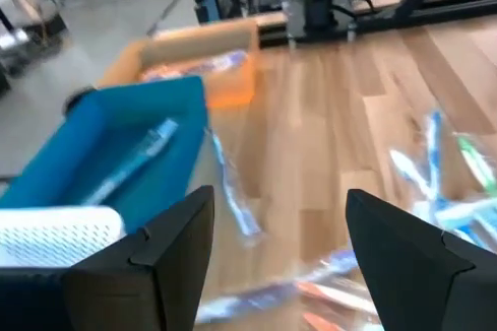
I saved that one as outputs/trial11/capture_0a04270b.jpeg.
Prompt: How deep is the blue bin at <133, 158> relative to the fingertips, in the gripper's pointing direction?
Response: 0.313 m.

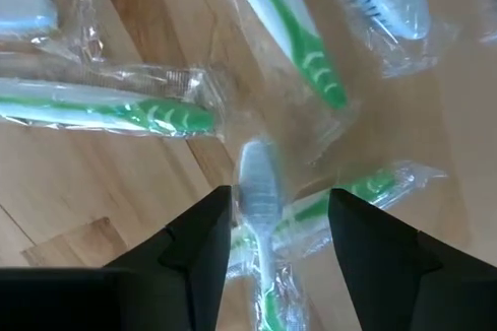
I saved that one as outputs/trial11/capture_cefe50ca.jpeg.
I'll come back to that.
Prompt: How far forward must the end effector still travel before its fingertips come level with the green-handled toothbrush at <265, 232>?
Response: 0.007 m.

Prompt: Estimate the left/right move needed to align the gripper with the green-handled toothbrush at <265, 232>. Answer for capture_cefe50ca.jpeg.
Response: Left: 0.005 m.

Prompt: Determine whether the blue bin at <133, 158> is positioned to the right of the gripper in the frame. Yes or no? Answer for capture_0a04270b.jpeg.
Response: No.

